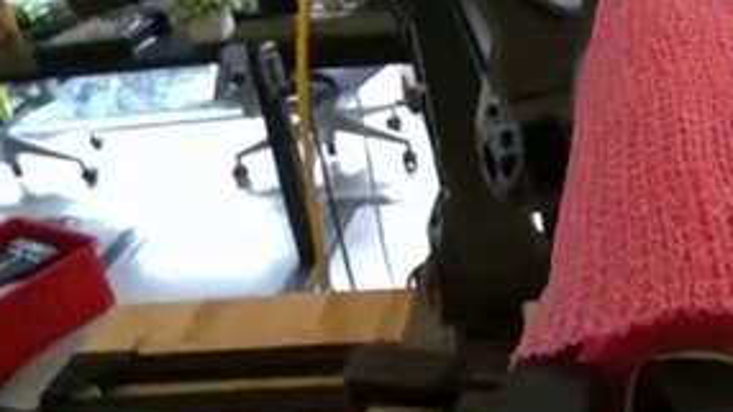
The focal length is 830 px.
Between the point at (267, 218) and the point at (6, 47), the nearer to the camera turns out to be the point at (6, 47).
A straight line from the point at (47, 408) to the point at (424, 318) would be 0.33 metres long.
Seen from the camera, the point at (424, 318) lies at a depth of 0.73 metres.
In the comparison between the point at (383, 269) and the point at (549, 339), the closer to the camera is the point at (549, 339).
The distance from the camera to the point at (47, 408) is 0.76 metres.
The point at (16, 52) appears at a camera distance of 2.27 metres.
Going straight from the point at (16, 52) to the point at (6, 47) covers 0.07 metres.
